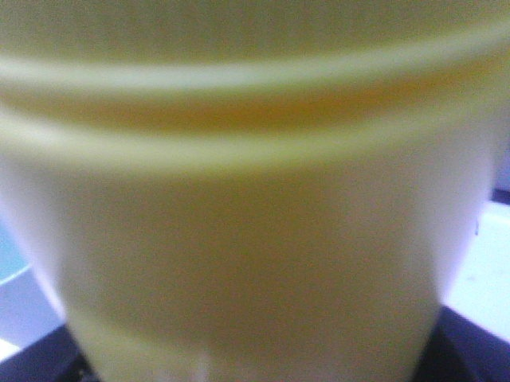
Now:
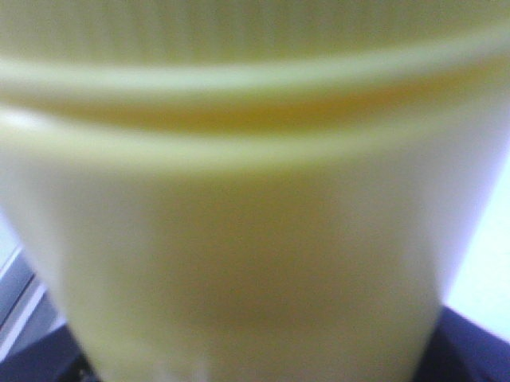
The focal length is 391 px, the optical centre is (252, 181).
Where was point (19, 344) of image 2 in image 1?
hidden
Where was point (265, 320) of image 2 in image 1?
moved
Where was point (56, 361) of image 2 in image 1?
on the gripper
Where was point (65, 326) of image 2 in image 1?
on the gripper
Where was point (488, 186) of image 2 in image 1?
out of view
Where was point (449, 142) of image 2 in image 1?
out of view
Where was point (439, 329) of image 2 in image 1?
on the gripper
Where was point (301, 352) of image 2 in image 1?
on the gripper
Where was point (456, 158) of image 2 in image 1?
out of view
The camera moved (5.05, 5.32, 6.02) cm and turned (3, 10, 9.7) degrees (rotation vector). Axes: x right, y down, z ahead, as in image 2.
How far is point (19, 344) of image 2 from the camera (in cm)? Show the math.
Match in image 1: hidden, so can't triangulate
Depth by eye ~ 18.3 cm
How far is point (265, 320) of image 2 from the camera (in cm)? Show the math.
Match in image 1: it moved, so can't triangulate
Depth by eye ~ 8.6 cm
